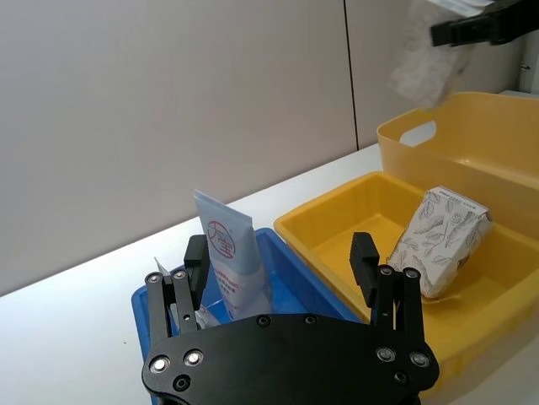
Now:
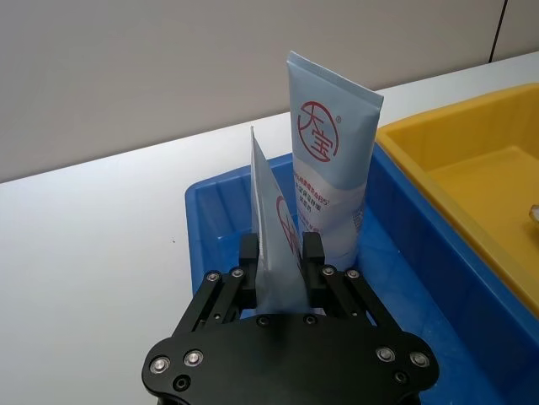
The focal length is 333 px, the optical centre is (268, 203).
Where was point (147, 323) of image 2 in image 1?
out of view
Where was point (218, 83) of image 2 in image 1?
[149, 198]
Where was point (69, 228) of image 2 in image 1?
[18, 352]
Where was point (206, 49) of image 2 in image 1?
[136, 173]
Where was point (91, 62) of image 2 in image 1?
[34, 198]
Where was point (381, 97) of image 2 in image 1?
[250, 217]
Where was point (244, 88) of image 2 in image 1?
[172, 197]
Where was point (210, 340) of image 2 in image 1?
on the gripper
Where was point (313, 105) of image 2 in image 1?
[214, 223]
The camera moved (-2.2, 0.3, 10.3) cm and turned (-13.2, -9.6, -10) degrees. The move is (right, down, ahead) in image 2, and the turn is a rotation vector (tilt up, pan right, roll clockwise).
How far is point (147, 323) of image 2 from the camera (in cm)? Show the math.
Match in image 1: out of view, so can't triangulate
Estimated depth ≈ 31.0 cm
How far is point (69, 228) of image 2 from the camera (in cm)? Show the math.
Match in image 1: (18, 352)
Lens distortion: small
Without the rotation = (18, 352) rotated by (13.2, 9.6, 10) degrees = (94, 224)
Shift in x = 94 − 69 = 25 px
Pixels from centre = 94 − 268 = -174 px
Depth = (focal length × move right − pixels from centre × move ahead) ÷ shift = (333 × (-2.2) − (-174) × 10.3) ÷ 25 = (-732.6 − (-1792.2)) ÷ 25 = 1059.6 ÷ 25 = 42.4 cm
